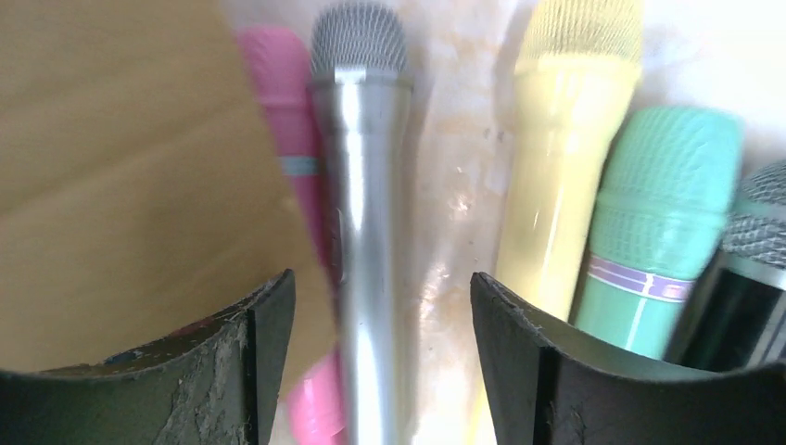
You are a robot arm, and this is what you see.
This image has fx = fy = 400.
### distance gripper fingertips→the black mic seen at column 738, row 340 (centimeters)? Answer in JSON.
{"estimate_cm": 12.7}

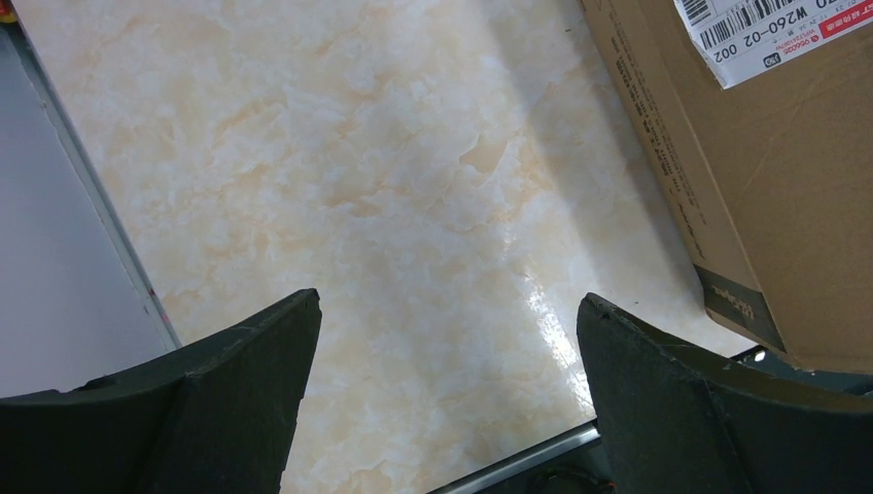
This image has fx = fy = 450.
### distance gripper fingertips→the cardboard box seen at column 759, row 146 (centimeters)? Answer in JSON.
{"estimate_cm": 18.6}

